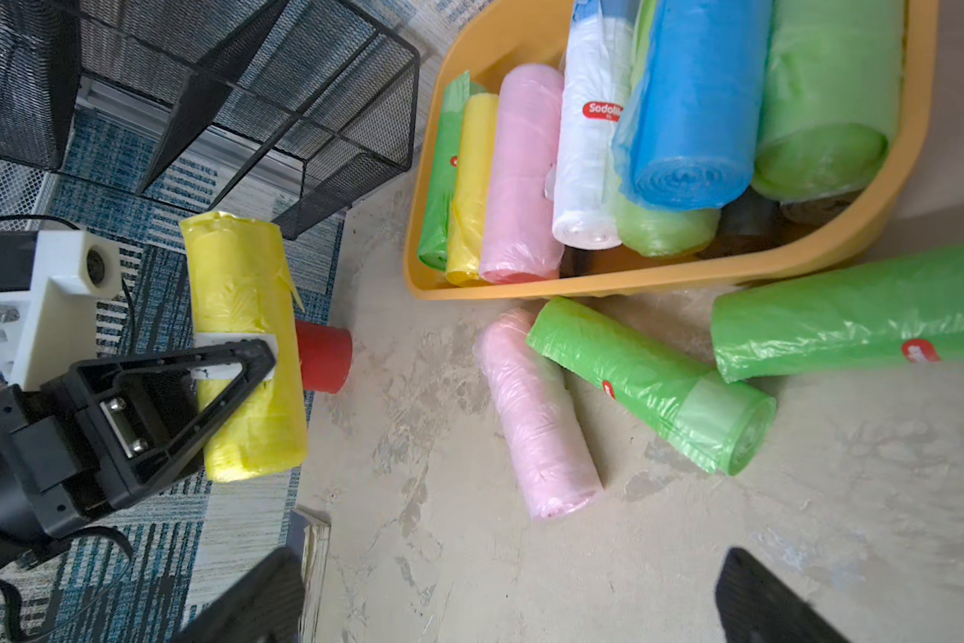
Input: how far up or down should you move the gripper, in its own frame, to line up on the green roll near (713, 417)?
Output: down by 0.041 meters
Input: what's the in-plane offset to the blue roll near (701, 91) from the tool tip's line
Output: right by 0.069 meters, then up by 0.091 meters
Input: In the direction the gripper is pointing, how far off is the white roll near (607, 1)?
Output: 0.245 meters
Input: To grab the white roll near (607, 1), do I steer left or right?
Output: right
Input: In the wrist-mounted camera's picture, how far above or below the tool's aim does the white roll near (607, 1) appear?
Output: up by 0.137 meters
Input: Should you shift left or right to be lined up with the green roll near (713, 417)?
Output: right
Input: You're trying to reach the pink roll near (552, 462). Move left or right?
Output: right
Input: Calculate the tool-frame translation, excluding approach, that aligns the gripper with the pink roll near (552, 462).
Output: right by 0.026 meters, then down by 0.106 meters
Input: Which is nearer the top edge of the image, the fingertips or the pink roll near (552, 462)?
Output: the pink roll near (552, 462)
